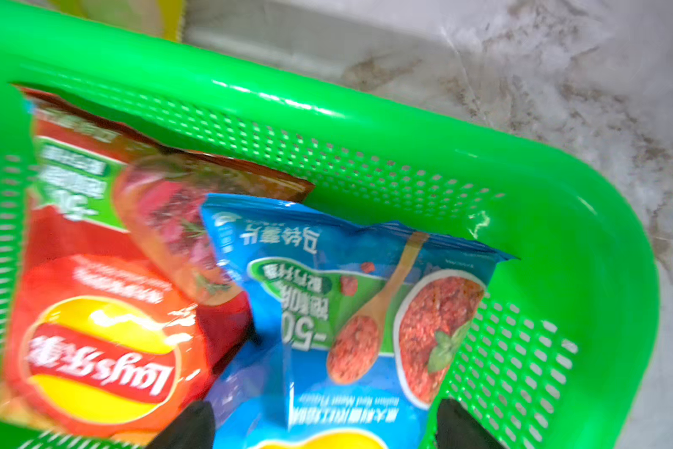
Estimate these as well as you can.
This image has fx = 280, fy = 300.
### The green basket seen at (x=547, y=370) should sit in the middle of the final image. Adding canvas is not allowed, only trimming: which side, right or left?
left

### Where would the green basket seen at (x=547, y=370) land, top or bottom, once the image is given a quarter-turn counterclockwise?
top

